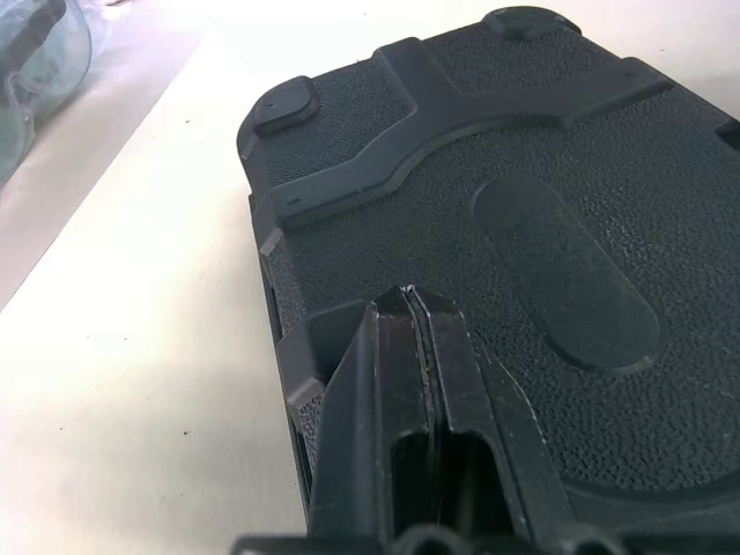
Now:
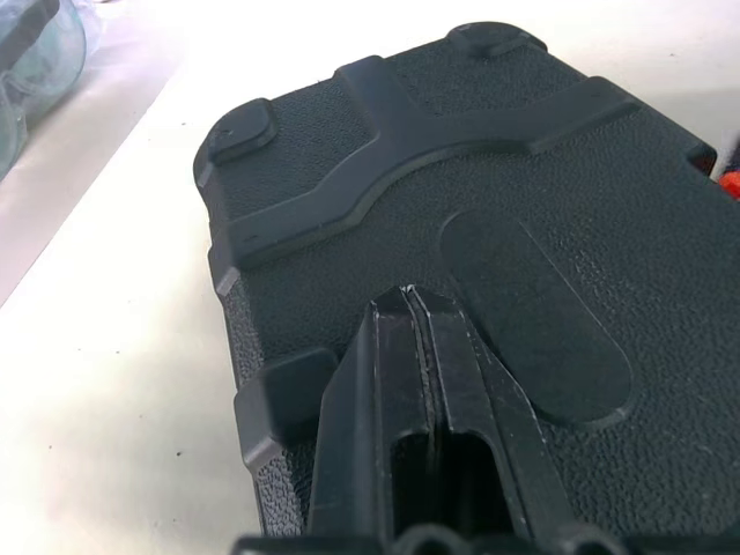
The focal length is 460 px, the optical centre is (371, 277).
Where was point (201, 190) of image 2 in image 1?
[244, 161]
